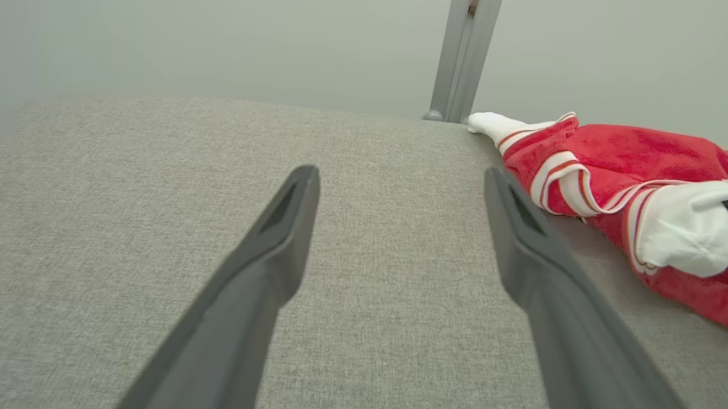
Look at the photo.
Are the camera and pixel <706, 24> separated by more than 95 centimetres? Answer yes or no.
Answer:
no
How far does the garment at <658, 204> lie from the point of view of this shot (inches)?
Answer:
about 9.0 inches
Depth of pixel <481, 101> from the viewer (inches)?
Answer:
about 29.3 inches
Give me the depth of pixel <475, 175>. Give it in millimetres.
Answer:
about 352 millimetres
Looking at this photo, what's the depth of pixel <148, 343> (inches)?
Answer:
about 8.4 inches
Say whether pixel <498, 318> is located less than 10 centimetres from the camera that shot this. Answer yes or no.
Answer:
no
